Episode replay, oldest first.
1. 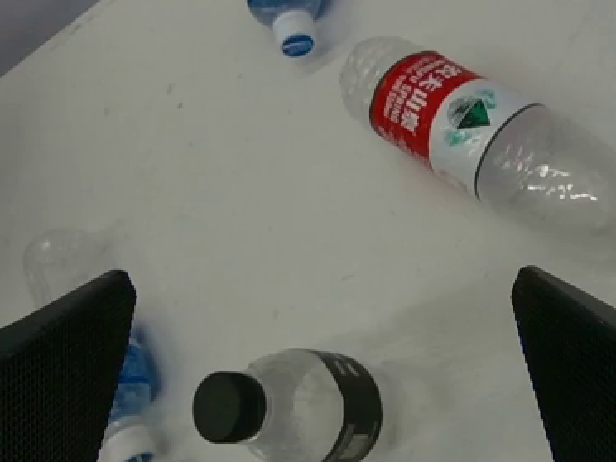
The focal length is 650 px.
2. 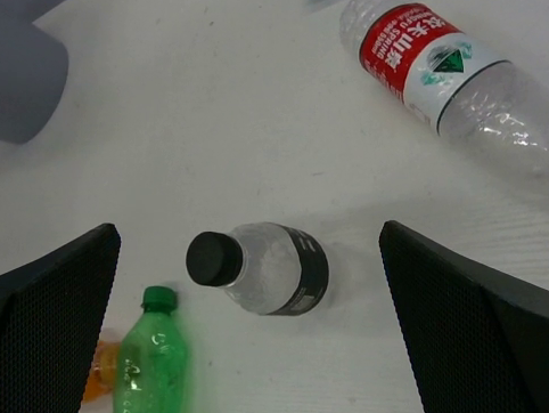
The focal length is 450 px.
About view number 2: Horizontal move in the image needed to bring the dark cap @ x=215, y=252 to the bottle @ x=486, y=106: right.
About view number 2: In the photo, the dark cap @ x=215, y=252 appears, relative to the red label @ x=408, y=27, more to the left.
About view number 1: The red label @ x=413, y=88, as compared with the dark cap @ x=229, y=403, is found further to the right in the image.
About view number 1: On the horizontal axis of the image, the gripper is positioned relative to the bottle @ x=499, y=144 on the left.
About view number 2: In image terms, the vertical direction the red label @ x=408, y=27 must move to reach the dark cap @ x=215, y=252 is down.
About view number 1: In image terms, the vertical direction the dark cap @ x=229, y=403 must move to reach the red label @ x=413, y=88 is up.
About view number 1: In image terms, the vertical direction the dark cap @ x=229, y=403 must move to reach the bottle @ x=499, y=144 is up.
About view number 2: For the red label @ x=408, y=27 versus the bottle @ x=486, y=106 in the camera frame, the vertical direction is up.
